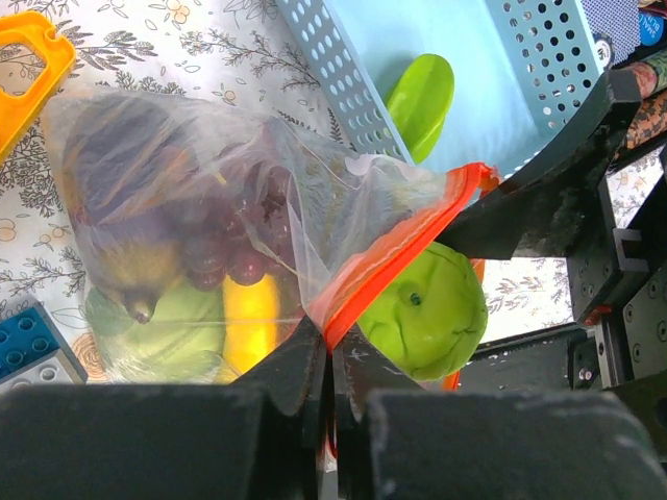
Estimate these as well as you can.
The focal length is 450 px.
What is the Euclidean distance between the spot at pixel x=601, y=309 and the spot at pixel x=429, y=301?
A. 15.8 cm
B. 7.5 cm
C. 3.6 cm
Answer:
B
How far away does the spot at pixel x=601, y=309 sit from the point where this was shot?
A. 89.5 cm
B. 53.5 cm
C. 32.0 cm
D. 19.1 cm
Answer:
D
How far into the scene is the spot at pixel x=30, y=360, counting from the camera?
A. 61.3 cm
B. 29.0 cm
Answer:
B
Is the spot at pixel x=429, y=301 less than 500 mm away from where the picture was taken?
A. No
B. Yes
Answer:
B
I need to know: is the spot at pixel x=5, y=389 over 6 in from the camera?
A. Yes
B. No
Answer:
A
